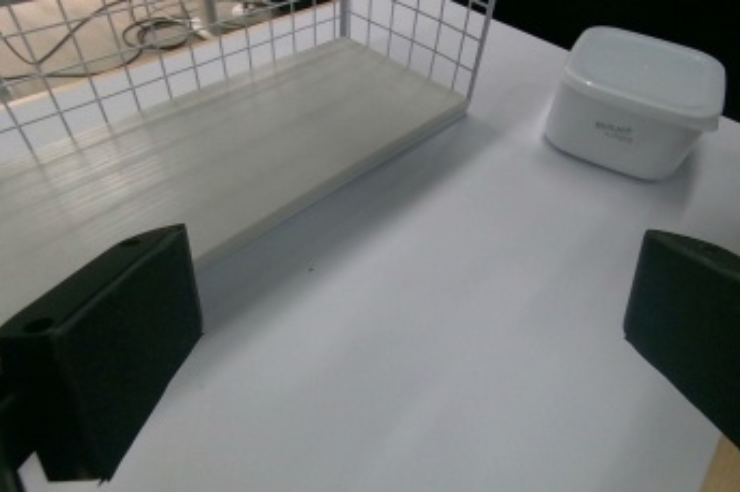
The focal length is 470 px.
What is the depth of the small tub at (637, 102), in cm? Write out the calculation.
Real size: about 11.0 cm
Edge pixels: (561, 79), (714, 130)
Apparent size = sqrt((714 - 561)^2 + (130 - 79)^2) = 161 px
Depth = focal length * real size / apparent size = 470 * 11.0 / 161 = 32.1 cm
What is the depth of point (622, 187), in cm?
36.1
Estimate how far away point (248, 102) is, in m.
0.365
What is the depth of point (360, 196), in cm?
32.6
